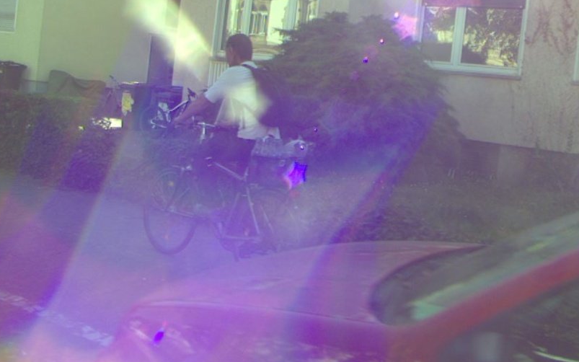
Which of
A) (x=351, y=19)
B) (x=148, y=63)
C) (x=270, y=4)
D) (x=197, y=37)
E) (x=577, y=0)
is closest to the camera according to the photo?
(x=577, y=0)

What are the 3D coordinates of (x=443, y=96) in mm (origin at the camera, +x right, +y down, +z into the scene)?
(2689, -1418, 12164)

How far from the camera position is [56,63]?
21.0 metres

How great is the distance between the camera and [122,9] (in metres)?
22.6

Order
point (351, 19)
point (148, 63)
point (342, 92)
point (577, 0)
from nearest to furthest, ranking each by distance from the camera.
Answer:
point (342, 92) < point (577, 0) < point (351, 19) < point (148, 63)

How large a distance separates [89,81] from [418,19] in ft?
39.0

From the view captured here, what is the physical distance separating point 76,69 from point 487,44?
1211 centimetres

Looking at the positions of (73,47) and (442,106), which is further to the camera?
(73,47)

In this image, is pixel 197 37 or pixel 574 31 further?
pixel 197 37

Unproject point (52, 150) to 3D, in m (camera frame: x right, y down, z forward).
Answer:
(-2.83, -0.37, 8.70)

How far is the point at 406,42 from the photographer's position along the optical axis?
479 inches

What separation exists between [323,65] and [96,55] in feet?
42.0

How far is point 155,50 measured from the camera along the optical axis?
24.2m

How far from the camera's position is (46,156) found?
28.9 feet

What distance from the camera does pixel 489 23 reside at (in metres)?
18.4

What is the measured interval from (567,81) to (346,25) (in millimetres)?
4059

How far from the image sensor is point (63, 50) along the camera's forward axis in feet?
69.1

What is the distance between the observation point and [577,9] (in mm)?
12138

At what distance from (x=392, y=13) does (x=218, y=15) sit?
388 centimetres

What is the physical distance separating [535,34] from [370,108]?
3844 mm

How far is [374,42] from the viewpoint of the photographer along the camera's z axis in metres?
11.7

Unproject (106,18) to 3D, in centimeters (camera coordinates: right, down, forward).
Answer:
(-569, -490, 2216)
